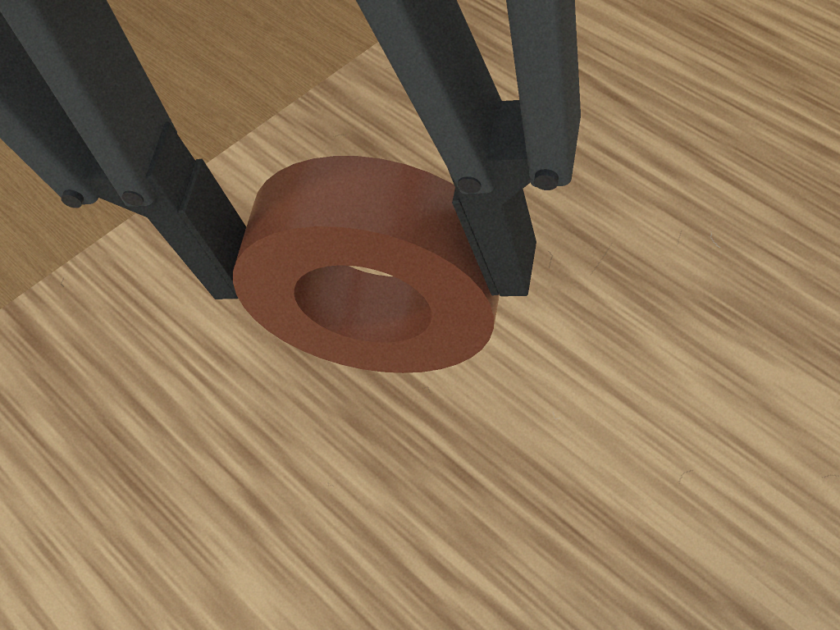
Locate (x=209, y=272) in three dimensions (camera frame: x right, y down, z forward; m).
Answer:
(-0.048, -0.010, 0.300)

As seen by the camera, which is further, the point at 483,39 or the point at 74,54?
the point at 483,39

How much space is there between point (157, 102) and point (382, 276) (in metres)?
0.073

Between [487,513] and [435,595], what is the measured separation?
0.135 feet

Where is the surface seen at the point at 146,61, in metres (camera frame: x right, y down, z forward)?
(-0.462, -0.428, 2.198)

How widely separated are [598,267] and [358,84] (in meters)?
0.182

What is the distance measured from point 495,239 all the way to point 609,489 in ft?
0.923

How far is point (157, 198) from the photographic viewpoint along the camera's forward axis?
10.94 inches

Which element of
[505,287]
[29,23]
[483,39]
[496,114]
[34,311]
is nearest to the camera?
[29,23]

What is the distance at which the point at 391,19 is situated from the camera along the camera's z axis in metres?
0.215

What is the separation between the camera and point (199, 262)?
0.297 meters

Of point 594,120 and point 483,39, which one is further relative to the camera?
point 483,39

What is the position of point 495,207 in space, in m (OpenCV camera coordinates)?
(0.015, -0.021, 0.259)

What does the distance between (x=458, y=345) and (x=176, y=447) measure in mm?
292

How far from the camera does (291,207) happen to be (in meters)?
0.279

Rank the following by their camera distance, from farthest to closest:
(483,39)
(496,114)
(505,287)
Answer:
(483,39) > (505,287) > (496,114)

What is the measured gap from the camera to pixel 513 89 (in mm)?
682

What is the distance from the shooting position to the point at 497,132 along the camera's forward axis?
25.0 centimetres

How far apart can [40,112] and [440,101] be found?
0.089 meters

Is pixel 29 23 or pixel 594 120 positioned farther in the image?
pixel 594 120

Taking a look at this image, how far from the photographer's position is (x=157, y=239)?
0.646m

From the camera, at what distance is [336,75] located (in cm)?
70.6

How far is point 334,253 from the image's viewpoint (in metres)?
0.280
